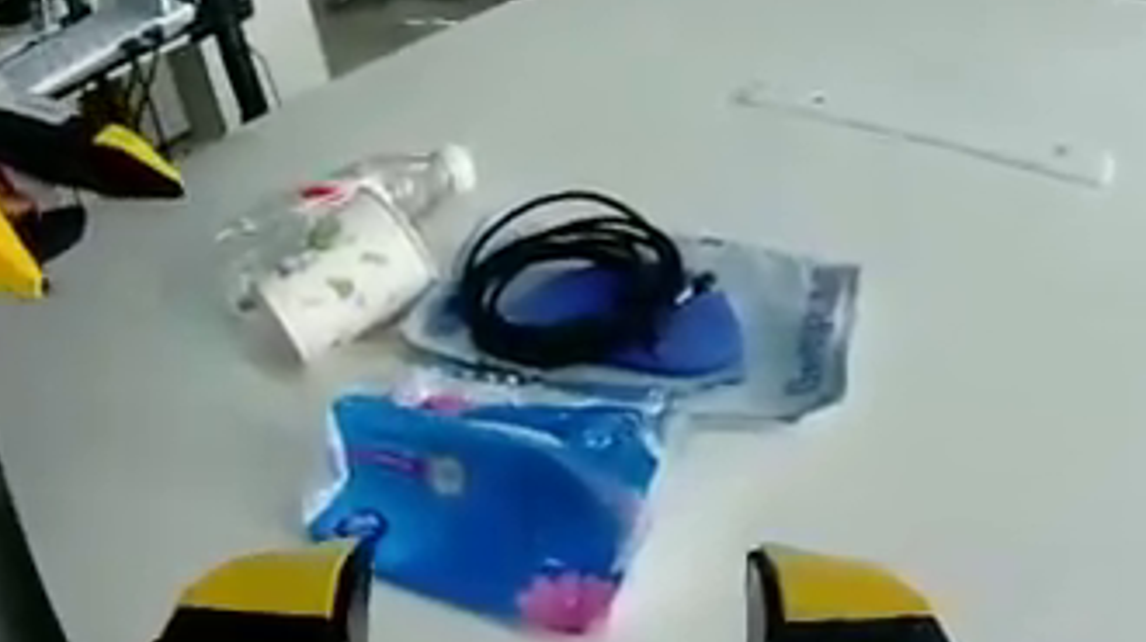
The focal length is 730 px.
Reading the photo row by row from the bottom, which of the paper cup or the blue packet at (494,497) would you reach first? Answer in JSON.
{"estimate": "the blue packet"}
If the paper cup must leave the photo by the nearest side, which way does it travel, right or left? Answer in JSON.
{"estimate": "left"}
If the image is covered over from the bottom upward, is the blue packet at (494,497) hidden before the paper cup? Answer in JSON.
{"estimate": "yes"}
